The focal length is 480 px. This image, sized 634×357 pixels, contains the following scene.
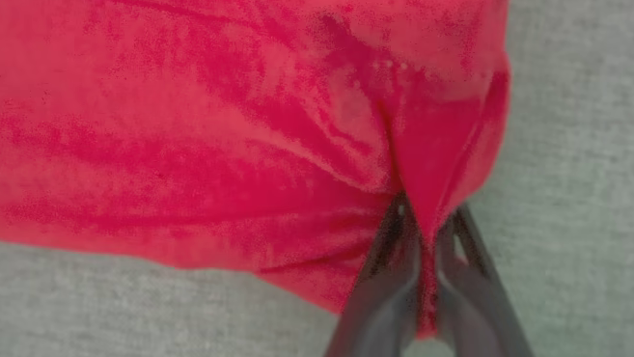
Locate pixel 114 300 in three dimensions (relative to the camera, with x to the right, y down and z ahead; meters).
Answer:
(-0.044, 0.027, 0.115)

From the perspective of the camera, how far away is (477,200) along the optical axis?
98 millimetres

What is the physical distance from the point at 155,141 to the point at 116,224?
0.020 m

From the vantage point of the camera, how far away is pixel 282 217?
0.104 m

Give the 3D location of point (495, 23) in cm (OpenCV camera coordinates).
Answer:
(3.5, -3.1, 8.8)

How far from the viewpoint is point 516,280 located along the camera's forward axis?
9.9 centimetres

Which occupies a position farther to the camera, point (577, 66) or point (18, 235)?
point (18, 235)

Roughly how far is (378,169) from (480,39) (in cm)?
3.3

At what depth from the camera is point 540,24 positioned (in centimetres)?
9.1

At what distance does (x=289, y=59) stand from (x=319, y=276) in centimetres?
4.6

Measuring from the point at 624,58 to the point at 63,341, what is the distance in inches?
5.49

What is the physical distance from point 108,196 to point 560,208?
96 millimetres

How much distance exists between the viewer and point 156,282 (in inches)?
4.43

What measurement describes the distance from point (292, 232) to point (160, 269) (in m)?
0.031

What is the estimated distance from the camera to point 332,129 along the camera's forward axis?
0.097 m

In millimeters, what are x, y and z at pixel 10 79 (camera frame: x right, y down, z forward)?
(-61, -20, 108)

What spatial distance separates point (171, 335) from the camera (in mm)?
114

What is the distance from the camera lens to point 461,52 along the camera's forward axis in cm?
8.8

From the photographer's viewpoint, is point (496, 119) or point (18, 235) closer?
point (496, 119)

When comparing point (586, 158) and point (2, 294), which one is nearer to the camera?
point (586, 158)

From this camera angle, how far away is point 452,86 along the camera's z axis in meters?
0.090
